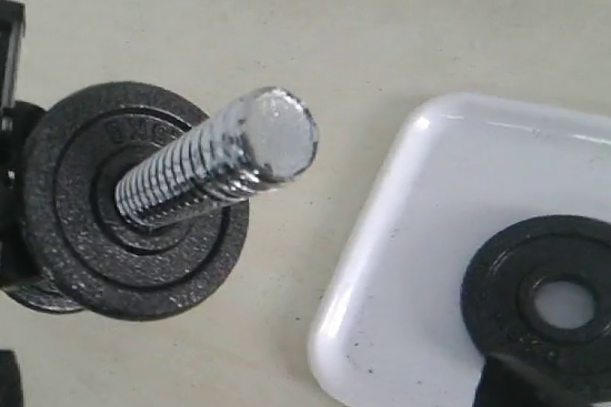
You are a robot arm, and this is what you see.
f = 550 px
Which vertical rule-of-thirds line is the white tray at (479, 163) farther from: left or right?

left

Which half of the photo, left or right, would you crop off to keep the white tray at (479, 163)?

left

On a centred gripper, which side is a bumper pad against the round black iron plate at (542, 250) least needed, left or right?

left

